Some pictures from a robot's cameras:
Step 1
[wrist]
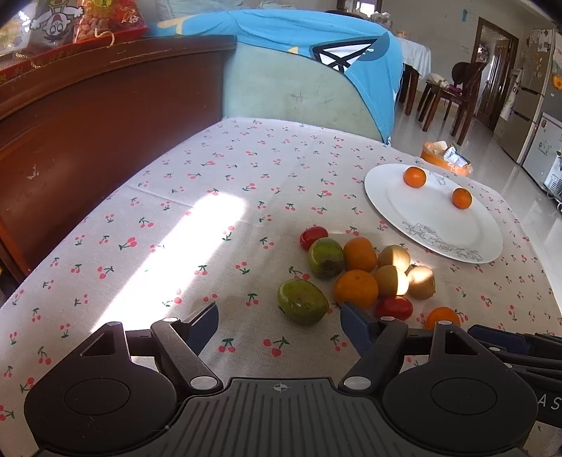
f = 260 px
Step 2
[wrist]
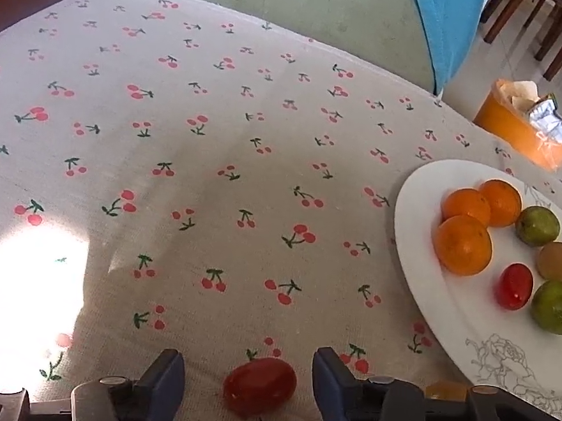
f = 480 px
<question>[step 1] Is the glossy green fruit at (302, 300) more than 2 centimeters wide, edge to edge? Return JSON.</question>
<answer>{"value": true}</answer>
